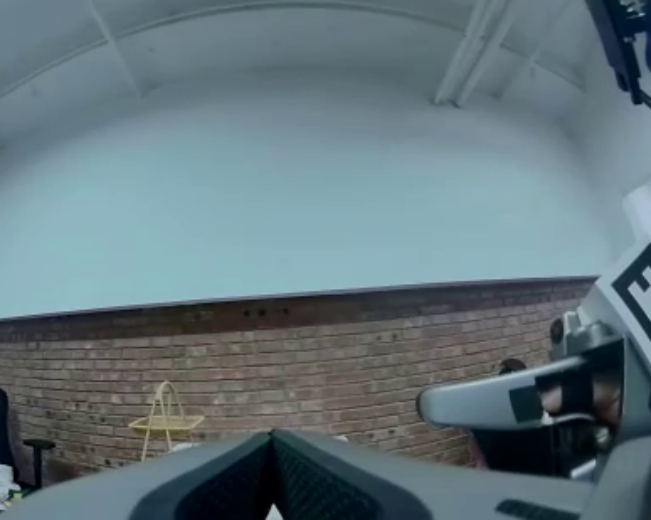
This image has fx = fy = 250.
Along the viewing direction, how far away is point <492, 340> (millimetres)?
1382 mm

Along the viewing direction, how far away is point <493, 419> (millimetres)?
119 mm

Along the viewing direction, how far away is point <391, 330> (millimetres)?
1280 mm

Along the viewing direction, how far away is point <127, 359> (millimetres)?
964 mm

Along the viewing direction, how far away is point <236, 366> (millimetres)?
1069 mm

Along the viewing direction, how far away is point <78, 256> (millimetres)?
975 mm

